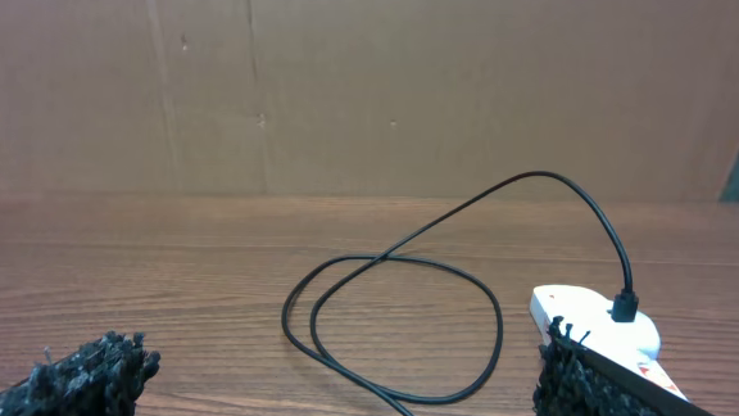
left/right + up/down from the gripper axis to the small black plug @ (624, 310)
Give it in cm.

right 19.3 cm, then down 11.4 cm

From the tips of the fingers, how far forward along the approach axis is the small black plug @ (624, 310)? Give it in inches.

6.3 in

